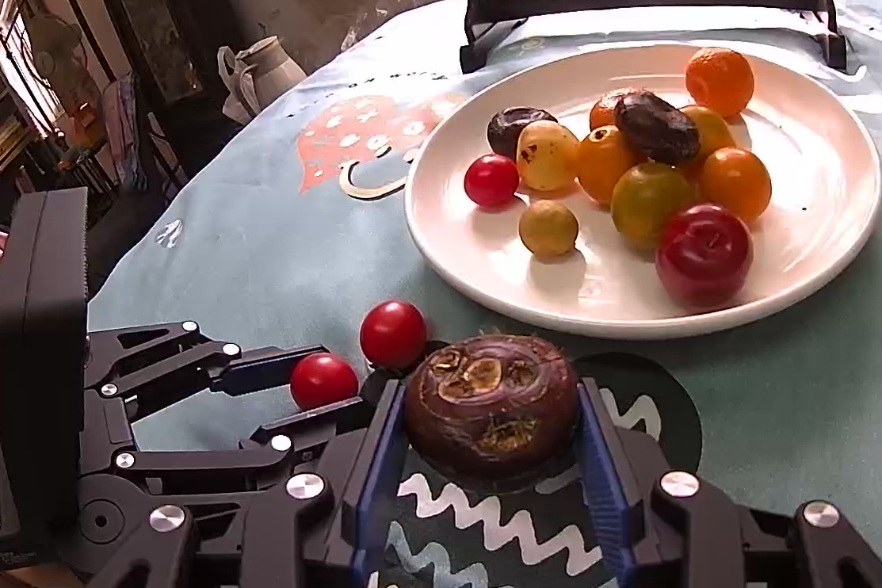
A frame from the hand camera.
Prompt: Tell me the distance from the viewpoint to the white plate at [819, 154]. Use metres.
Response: 0.224 m

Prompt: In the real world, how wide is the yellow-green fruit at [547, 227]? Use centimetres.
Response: 2.7 cm

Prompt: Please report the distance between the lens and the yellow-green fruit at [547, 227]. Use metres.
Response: 0.218 m

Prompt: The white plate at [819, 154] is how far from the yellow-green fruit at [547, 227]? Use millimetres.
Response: 165 mm

